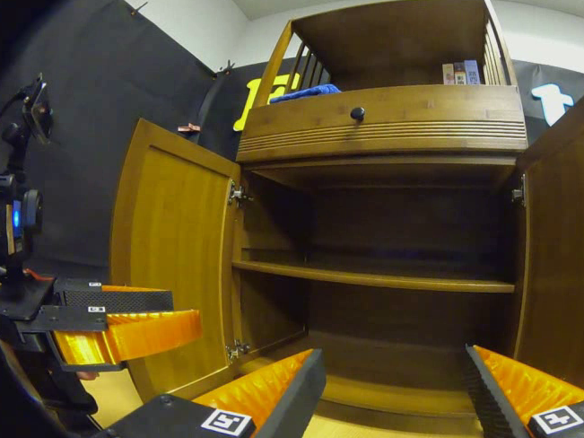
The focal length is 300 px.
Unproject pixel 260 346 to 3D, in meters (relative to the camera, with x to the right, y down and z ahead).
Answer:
(-0.101, 0.353, 0.658)

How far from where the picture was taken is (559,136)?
200mm

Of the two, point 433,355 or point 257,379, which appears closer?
point 257,379

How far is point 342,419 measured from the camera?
1.496ft

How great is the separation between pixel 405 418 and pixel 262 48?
2.280 metres

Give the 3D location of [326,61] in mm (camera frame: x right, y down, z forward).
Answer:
(79, -655, 917)

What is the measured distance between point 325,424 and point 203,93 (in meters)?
1.519

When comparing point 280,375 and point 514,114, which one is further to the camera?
point 514,114

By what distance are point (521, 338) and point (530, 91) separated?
113.4 centimetres

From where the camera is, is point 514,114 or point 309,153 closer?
point 514,114

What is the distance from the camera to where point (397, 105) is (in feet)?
1.497

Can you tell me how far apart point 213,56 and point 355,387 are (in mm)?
2249

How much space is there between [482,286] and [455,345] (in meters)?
0.431

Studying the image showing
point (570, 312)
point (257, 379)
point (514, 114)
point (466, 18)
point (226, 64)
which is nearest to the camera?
point (257, 379)

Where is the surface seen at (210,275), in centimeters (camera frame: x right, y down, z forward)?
(-16.6, 11.9, 54.4)

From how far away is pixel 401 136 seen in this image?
0.441m

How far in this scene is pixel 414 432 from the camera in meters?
0.376

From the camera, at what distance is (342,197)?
0.832 metres

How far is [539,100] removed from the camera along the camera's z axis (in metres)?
0.740

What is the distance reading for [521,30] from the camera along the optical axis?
90.4 cm

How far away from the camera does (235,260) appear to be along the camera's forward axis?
0.600 m

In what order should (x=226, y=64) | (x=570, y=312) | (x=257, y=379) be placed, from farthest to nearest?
(x=226, y=64) → (x=570, y=312) → (x=257, y=379)

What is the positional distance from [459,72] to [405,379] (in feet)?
3.082
